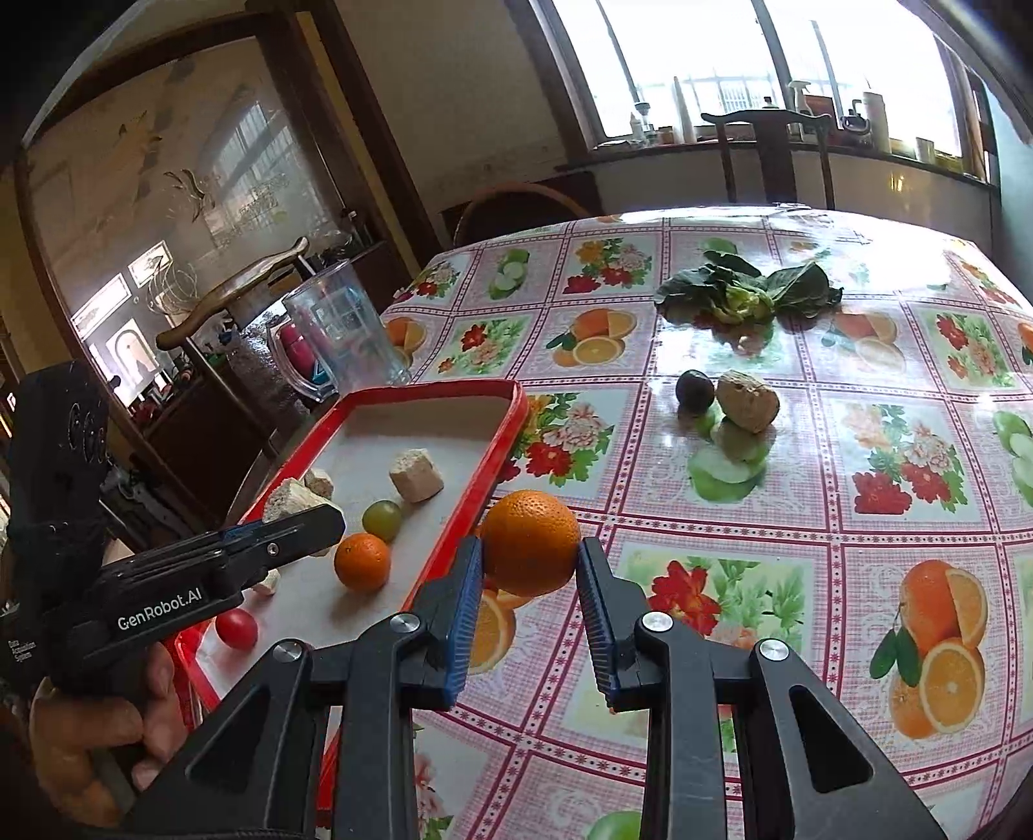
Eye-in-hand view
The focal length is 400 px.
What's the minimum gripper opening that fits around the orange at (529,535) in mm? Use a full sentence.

For the orange at (529,535), the width is 29 mm.

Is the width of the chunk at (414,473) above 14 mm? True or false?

True

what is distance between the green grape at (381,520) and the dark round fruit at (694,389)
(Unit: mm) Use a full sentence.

Going straight from the green grape at (381,520) to the dark round fruit at (694,389) covers 214 mm.

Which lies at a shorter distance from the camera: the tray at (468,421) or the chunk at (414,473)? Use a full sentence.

Checking the tray at (468,421) against the chunk at (414,473), the one with less depth is the chunk.

